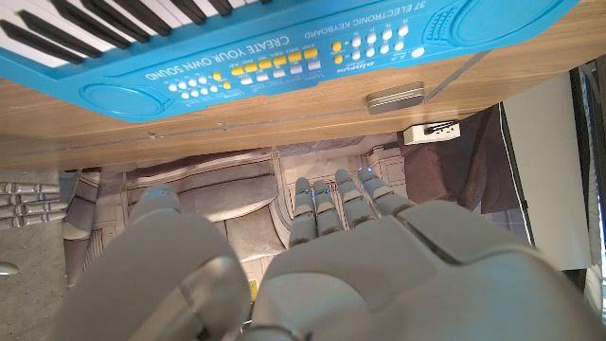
1. is the spot at pixel (441, 169) closer than 40cm to the camera
Return a boolean.
false
2. Is it the case that the spot at pixel (236, 68) is closer to the camera than the spot at pixel (221, 30)? Return a boolean.
false
3. Give me the range from the camera to the spot at pixel (169, 24). Report lengths in centimetres.
About 15cm from the camera.
4. What's the depth to the spot at pixel (263, 26)? Report lengths in centimetres.
I'd estimate 15cm.
5. For this image, is the spot at pixel (243, 105) less than 62cm away from the camera? Return a boolean.
true
6. please estimate depth for the spot at pixel (82, 150)
Report lengths in centimetres.
It's about 53cm away.
7. What's the straight distance from the spot at pixel (243, 105) over to the spot at pixel (263, 26)? Report lengths in centimetres.
Close to 24cm.
8. Distance, the spot at pixel (236, 68) to the spot at pixel (169, 24)? Report lengths in centimetres.
Around 5cm, point to point.
